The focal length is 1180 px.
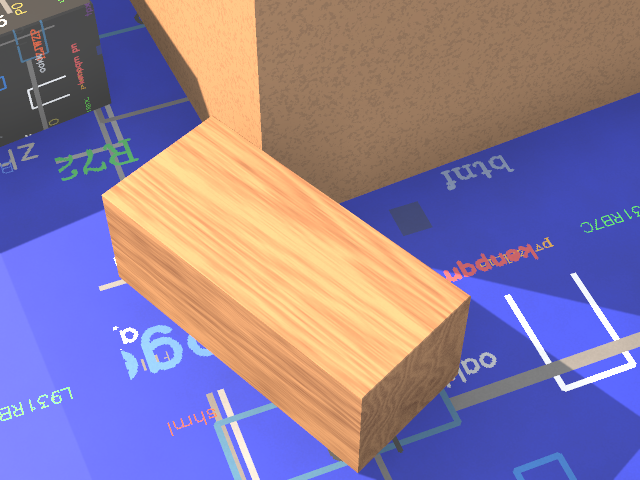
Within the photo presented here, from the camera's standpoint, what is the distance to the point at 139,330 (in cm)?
46.1

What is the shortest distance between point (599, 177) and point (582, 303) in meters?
0.069

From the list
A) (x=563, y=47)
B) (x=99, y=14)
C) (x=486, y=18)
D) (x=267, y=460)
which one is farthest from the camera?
(x=99, y=14)

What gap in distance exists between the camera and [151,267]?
44.6 cm

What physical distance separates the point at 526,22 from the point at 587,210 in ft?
0.279

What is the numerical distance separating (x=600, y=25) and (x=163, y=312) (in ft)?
0.710

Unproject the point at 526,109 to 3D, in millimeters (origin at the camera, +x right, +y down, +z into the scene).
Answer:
(90, -57, 514)

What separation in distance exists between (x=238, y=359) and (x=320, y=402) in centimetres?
4.4

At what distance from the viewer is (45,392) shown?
443 mm

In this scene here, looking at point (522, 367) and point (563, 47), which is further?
point (563, 47)

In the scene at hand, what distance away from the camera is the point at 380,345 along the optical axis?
0.396 meters

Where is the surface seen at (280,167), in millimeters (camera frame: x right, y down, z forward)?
(-15, -27, 447)

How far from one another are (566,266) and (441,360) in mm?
87

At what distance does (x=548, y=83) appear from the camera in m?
0.508

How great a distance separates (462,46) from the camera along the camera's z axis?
464mm

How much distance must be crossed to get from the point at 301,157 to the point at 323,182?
0.072ft

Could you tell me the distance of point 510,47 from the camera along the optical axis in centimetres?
47.8

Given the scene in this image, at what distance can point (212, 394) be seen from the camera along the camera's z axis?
443 millimetres

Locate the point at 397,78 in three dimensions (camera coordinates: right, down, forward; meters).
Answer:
(0.030, -0.063, 0.461)

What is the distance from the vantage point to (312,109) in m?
0.451

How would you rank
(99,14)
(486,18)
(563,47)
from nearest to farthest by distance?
1. (486,18)
2. (563,47)
3. (99,14)

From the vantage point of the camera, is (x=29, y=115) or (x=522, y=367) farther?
(x=29, y=115)
